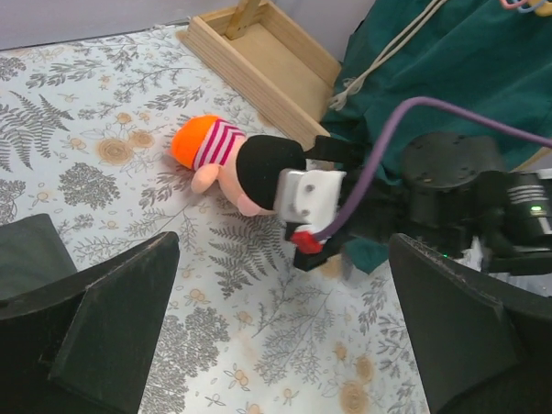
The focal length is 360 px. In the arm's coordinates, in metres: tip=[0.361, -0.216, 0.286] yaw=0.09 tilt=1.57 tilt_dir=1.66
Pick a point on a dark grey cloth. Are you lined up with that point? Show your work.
Dark grey cloth: at (35, 260)
Going straight down, the gripper lands at: (148, 376)
Offset right in the picture ≈ -0.125 m
Offset up in the picture ≈ 0.081 m
Picture right, in the arm's axes = (cos(yaw), sin(yaw)) = (cos(0.09), sin(0.09)) = (0.996, 0.090)
Picture up, in the arm's axes = (-sin(yaw), cos(yaw)) = (-0.090, 0.996)
Move = offset right × picture right + offset up × picture up = -0.125 × (0.996, 0.090) + 0.081 × (-0.090, 0.996) = (-0.132, 0.069) m
Goal = tip + move = (0.361, -0.216) + (-0.132, 0.069) = (0.229, -0.147) m
Length of the move = √((-0.132)² + 0.069²) = 0.149 m
Lined up (within 0.02 m)? 0.149 ≥ 0.02, so no
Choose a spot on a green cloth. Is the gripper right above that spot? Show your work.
Green cloth: at (510, 65)
Going straight down, the gripper lands at: (148, 376)
Offset right in the picture ≈ 0.264 m
Offset up in the picture ≈ 0.290 m
Picture right, in the arm's axes = (cos(yaw), sin(yaw)) = (cos(0.09), sin(0.09)) = (0.996, 0.090)
Picture up, in the arm's axes = (-sin(yaw), cos(yaw)) = (-0.090, 0.996)
Move = offset right × picture right + offset up × picture up = 0.264 × (0.996, 0.090) + 0.290 × (-0.090, 0.996) = (0.237, 0.313) m
Goal = tip + move = (0.361, -0.216) + (0.237, 0.313) = (0.598, 0.097) m
Length of the move = √(0.237² + 0.313²) = 0.393 m
Lined up (within 0.02 m)? 0.393 ≥ 0.02, so no
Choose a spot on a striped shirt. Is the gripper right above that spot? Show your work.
Striped shirt: at (215, 150)
Going straight down, the gripper lands at: (148, 376)
Offset right in the picture ≈ 0.005 m
Offset up in the picture ≈ 0.233 m
Picture right, in the arm's axes = (cos(yaw), sin(yaw)) = (cos(0.09), sin(0.09)) = (0.996, 0.090)
Picture up, in the arm's axes = (-sin(yaw), cos(yaw)) = (-0.090, 0.996)
Move = offset right × picture right + offset up × picture up = 0.005 × (0.996, 0.090) + 0.233 × (-0.090, 0.996) = (-0.016, 0.233) m
Goal = tip + move = (0.361, -0.216) + (-0.016, 0.233) = (0.345, 0.017) m
Length of the move = √((-0.016)² + 0.233²) = 0.234 m
Lined up (within 0.02 m)? 0.234 ≥ 0.02, so no
